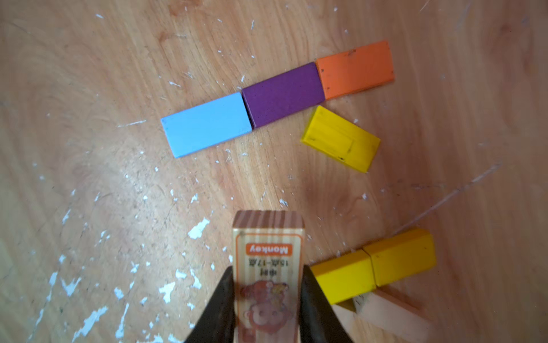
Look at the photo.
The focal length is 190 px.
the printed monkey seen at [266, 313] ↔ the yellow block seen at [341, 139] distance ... 4.9 in
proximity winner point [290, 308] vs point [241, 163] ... point [290, 308]
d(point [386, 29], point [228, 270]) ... 8.3 in
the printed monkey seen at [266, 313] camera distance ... 3.2 in
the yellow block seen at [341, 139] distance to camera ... 6.1 in
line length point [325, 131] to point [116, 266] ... 7.8 in
